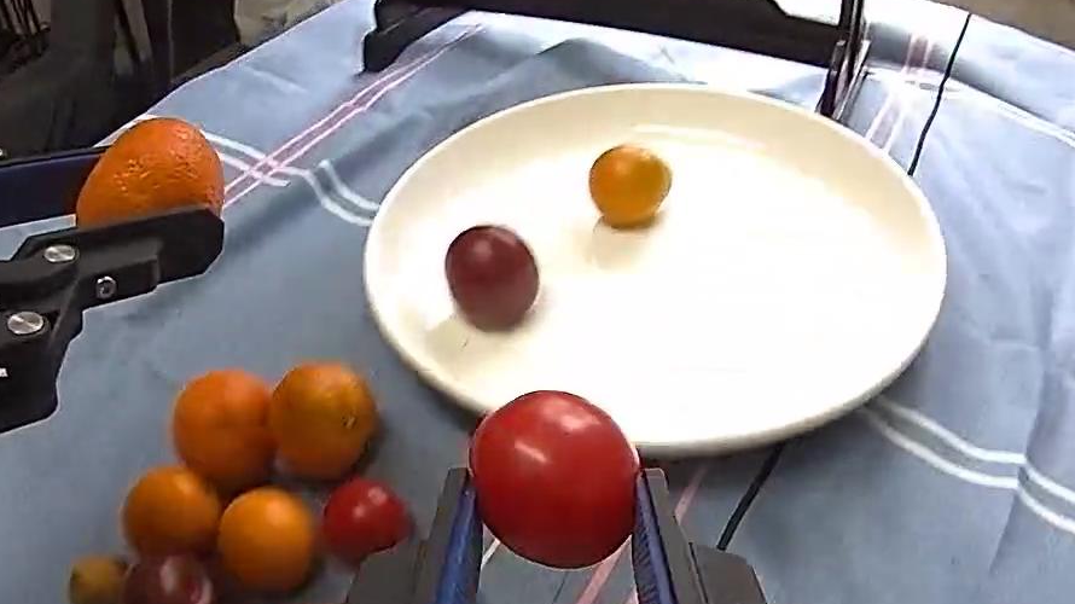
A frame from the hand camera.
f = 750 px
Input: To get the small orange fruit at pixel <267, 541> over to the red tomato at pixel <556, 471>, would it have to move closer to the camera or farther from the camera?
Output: closer
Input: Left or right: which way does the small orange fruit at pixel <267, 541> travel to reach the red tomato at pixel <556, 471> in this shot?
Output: right
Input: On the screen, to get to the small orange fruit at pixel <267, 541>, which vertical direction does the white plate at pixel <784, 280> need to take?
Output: down
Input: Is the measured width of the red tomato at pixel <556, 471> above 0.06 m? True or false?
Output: false
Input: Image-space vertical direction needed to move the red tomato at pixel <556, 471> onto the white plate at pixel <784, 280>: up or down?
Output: up
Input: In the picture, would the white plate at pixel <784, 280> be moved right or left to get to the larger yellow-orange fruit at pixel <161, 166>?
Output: left
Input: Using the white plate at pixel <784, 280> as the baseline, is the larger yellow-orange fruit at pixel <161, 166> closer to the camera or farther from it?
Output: closer
